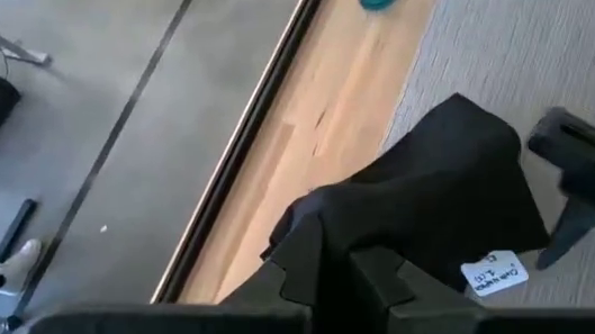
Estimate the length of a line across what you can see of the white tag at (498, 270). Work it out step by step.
Real size ≈ 5.1 cm
Edges: (469, 283), (518, 262)
Apparent size = sqrt((518 - 469)^2 + (283 - 262)^2) = 53 px
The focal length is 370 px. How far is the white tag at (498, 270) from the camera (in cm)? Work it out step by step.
Depth = focal length * real size / apparent size = 370 * 5.1 / 53 = 35.6 cm
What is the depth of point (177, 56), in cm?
210.4
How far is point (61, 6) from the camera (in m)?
2.958
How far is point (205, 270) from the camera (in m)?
0.510
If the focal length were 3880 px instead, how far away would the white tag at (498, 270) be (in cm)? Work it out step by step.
Depth = focal length * real size / apparent size = 3880 * 5.1 / 53 = 373.4 cm
